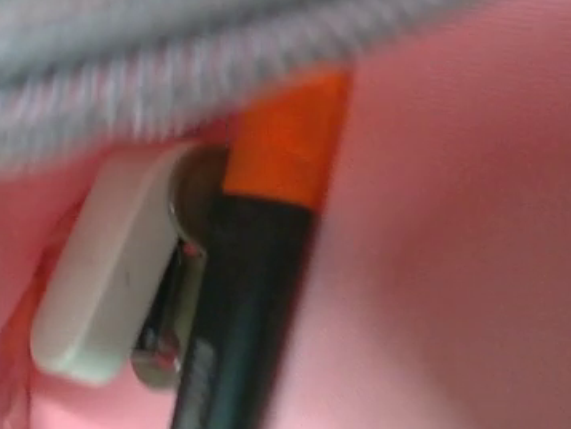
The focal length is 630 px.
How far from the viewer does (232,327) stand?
133 millimetres

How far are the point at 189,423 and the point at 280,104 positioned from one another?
7.4 centimetres

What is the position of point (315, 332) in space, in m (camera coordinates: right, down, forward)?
(0.006, 0.025, 0.131)

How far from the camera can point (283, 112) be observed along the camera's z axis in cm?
14.1

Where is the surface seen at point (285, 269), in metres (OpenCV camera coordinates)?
(0.000, 0.012, 0.135)

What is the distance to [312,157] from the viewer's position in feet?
0.46

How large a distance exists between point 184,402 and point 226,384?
1.2cm

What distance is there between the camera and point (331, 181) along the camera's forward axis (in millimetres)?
138

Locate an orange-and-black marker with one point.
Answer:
(248, 316)

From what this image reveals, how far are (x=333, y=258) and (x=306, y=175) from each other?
0.76 inches

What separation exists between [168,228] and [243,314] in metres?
0.03

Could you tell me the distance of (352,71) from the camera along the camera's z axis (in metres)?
0.14

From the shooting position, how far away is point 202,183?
0.494ft

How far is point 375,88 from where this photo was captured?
0.14 m

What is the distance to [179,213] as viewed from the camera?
0.15m
